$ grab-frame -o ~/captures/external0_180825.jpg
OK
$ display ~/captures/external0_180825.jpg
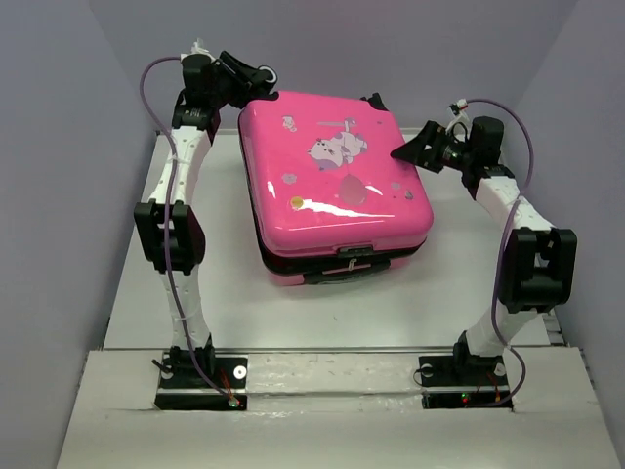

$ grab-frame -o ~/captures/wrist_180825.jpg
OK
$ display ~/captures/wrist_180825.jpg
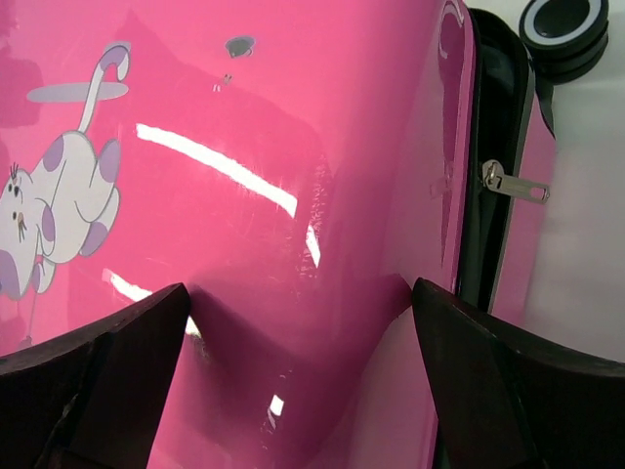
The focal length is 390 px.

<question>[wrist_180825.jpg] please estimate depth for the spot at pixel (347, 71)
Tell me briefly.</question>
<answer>Approximately 0.136 m.</answer>
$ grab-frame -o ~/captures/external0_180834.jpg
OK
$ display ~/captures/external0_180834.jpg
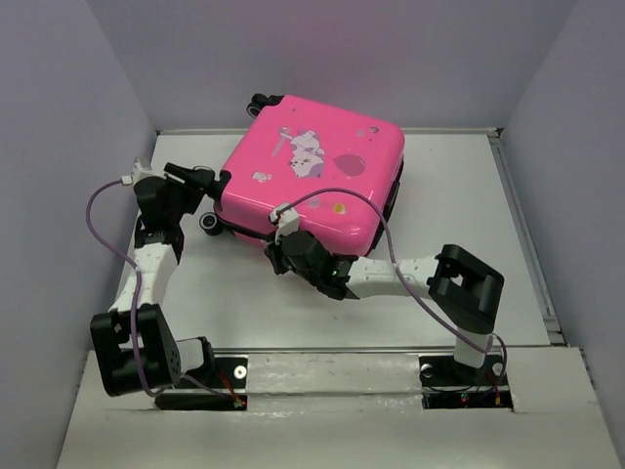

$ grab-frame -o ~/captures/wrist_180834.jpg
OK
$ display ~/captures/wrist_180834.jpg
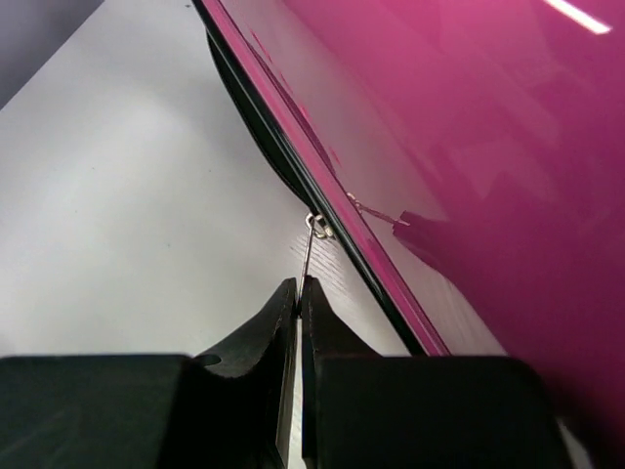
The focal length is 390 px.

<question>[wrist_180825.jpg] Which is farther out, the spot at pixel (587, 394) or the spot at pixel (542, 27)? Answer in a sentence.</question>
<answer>I'd go with the spot at pixel (542, 27).</answer>
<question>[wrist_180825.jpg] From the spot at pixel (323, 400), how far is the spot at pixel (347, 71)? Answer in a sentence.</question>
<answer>I get 0.115 m.</answer>
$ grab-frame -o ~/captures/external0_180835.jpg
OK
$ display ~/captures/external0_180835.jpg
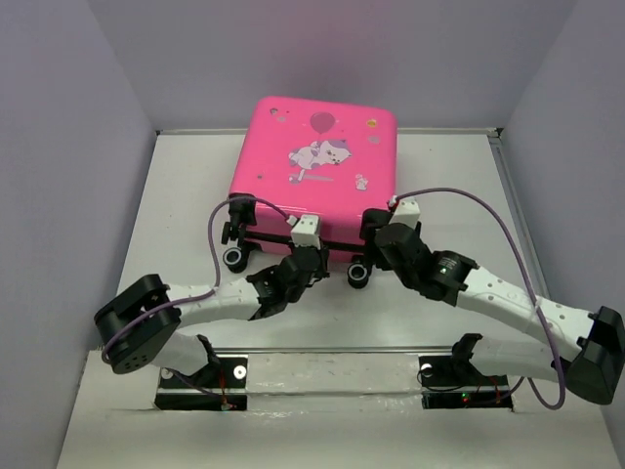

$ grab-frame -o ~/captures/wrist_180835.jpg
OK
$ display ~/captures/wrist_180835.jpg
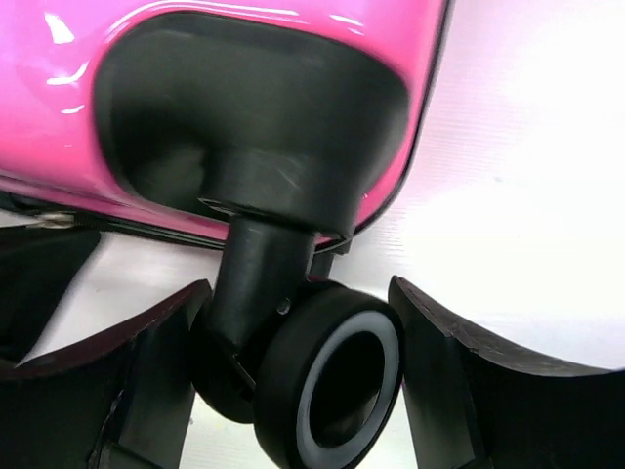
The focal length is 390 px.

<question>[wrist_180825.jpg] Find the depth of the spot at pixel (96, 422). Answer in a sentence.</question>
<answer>It's 0.087 m away.</answer>
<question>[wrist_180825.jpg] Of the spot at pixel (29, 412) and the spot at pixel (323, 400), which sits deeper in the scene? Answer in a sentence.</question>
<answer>The spot at pixel (323, 400) is more distant.</answer>
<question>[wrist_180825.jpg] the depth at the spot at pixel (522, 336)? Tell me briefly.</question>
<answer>Looks like 0.093 m.</answer>
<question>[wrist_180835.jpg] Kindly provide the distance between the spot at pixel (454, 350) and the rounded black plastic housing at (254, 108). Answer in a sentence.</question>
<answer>My estimate is 0.072 m.</answer>
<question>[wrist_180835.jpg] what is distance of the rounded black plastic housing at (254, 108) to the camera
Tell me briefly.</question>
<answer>Maybe 0.092 m.</answer>
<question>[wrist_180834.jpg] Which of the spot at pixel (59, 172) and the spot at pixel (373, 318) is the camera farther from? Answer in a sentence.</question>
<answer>That would be the spot at pixel (59, 172).</answer>
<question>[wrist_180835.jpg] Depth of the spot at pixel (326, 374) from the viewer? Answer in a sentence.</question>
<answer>The depth is 0.103 m.</answer>
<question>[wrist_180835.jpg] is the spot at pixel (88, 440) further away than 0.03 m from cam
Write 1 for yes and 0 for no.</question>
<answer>1</answer>
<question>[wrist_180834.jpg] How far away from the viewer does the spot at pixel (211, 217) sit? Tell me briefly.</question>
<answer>Somewhere near 0.292 m.</answer>
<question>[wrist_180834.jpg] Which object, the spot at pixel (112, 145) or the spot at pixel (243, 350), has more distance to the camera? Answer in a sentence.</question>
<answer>My answer is the spot at pixel (112, 145).</answer>
